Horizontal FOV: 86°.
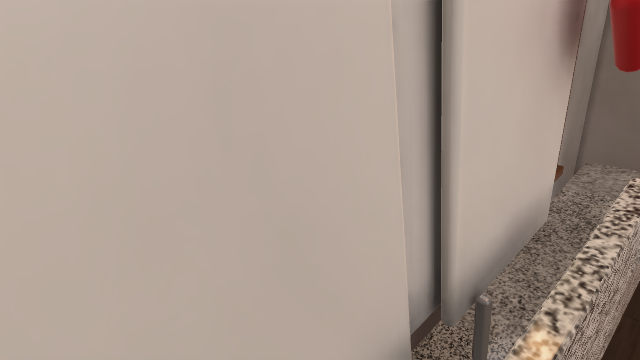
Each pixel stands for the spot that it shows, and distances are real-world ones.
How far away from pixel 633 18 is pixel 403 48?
24.9cm

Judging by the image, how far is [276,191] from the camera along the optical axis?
0.603ft

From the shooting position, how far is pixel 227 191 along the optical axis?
16.5cm

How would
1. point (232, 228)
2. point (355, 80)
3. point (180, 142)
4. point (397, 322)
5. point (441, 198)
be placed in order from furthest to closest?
1. point (441, 198)
2. point (397, 322)
3. point (355, 80)
4. point (232, 228)
5. point (180, 142)

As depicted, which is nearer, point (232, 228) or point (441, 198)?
point (232, 228)

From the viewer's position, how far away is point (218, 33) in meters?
0.143

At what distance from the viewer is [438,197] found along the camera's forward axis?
1.156 feet

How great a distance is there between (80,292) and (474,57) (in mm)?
297

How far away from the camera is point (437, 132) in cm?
31.8

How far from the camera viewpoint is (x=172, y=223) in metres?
0.152

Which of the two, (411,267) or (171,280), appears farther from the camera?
(411,267)

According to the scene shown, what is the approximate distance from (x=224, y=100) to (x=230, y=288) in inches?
3.83

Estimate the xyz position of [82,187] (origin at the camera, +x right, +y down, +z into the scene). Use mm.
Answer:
(-87, 3, 126)

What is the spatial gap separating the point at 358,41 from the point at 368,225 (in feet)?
0.402

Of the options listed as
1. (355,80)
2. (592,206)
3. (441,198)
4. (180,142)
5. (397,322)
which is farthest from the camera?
(592,206)

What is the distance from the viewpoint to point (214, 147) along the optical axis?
0.155 meters

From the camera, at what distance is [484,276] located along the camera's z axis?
427 mm

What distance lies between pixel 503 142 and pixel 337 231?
0.234 m

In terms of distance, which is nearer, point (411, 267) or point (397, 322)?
point (397, 322)

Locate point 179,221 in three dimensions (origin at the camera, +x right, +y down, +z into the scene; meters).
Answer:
(-0.063, 0.019, 0.154)

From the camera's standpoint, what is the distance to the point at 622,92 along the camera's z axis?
2.278 meters

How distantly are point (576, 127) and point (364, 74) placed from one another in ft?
9.392

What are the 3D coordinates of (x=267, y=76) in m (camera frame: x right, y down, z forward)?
(-0.025, -0.049, 0.162)
